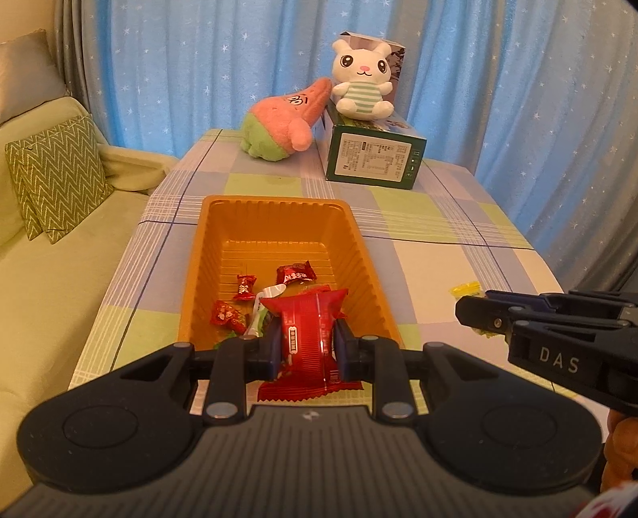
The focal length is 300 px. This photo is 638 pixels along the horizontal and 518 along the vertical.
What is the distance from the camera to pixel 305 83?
0.848m

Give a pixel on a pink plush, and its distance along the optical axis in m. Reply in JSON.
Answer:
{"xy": [287, 117], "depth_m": 0.587}

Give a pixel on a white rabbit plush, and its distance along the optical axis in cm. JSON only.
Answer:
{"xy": [362, 88], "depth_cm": 52.3}

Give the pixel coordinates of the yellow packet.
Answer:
(464,288)

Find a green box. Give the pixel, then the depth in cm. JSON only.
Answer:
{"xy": [374, 159], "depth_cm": 59.2}

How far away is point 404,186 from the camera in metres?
0.641

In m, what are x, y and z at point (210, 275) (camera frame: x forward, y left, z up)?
(0.345, 0.130, -0.020)

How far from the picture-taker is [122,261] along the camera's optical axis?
37.3 cm

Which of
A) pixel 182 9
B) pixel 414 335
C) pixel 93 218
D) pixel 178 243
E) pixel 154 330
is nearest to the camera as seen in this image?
pixel 154 330

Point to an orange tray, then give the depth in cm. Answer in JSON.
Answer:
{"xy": [277, 209], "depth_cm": 42.8}

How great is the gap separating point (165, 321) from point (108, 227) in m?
0.813

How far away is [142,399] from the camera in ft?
0.188

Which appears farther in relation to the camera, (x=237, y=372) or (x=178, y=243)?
(x=178, y=243)

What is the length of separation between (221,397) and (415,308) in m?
0.375

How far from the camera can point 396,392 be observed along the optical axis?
0.226 ft

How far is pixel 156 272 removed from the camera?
37.1cm

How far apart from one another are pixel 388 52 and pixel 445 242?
0.422 meters

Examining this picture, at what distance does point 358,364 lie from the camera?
9.7 centimetres

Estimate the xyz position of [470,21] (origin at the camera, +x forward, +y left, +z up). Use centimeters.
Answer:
(58.4, -45.4, 68.9)

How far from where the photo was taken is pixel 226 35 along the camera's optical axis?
73.3 cm

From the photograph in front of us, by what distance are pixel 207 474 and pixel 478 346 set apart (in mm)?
416

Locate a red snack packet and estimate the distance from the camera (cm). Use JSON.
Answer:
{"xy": [308, 326], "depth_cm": 13.7}
